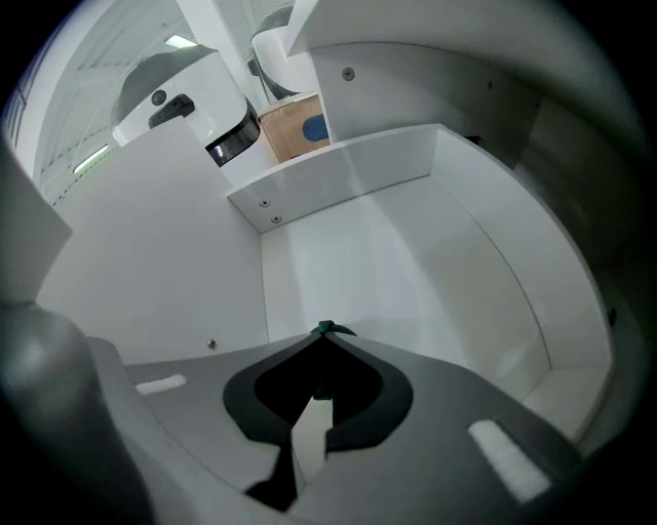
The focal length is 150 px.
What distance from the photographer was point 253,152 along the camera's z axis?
509 mm

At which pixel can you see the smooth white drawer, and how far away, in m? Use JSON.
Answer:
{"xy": [411, 256], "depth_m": 0.158}

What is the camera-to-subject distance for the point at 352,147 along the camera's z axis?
0.155 meters

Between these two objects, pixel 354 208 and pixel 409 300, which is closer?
pixel 409 300

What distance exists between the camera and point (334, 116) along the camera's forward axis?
0.137 metres

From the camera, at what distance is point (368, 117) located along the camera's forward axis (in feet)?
0.468

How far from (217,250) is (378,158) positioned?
0.210 meters

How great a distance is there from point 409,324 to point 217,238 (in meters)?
0.199

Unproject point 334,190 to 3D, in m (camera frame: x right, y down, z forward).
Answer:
(0.012, -0.092, 0.198)

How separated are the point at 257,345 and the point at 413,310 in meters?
0.155

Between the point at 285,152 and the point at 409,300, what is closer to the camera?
the point at 409,300

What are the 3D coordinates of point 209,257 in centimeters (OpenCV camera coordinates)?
(-9.7, -0.1, 11.4)

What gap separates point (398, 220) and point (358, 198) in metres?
0.067

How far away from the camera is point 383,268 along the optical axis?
6.34 inches

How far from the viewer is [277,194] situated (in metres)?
0.183

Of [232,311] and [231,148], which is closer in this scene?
[232,311]

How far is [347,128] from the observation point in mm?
151

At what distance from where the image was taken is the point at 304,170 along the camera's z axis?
6.55 inches
